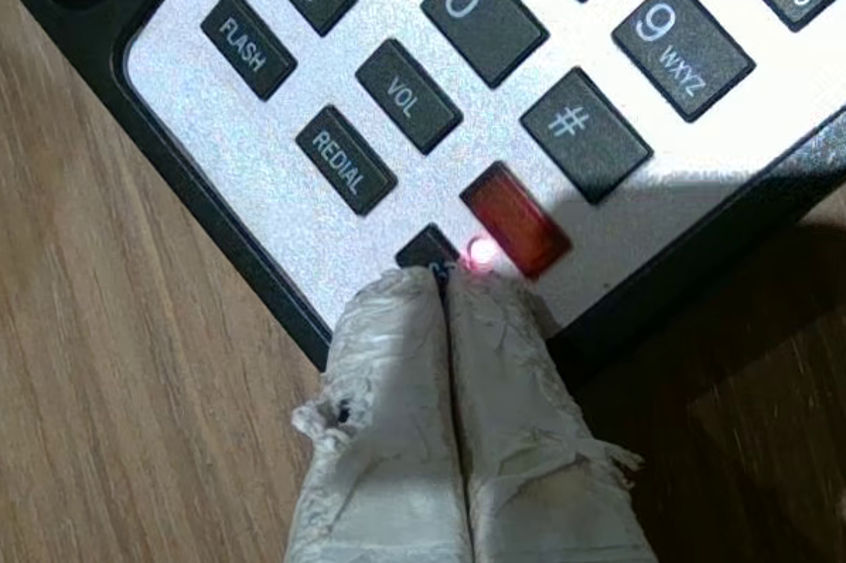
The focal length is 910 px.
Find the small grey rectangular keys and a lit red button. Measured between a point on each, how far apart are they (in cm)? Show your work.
Small grey rectangular keys: at (487, 19), depth: about 11.7 cm
Lit red button: at (514, 221), depth: about 12.1 cm
Gap in the image plane: about 2.6 cm
Depth gap = 12.1 - 11.7 = 0.4 cm
Total distance = sqrt(gap in the image plane^2 + depth gap^2) = sqrt(2.6^2 + 0.4^2) = 2.6 cm
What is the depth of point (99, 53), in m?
0.14
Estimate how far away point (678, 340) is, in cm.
15.2
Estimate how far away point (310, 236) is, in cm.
13.3
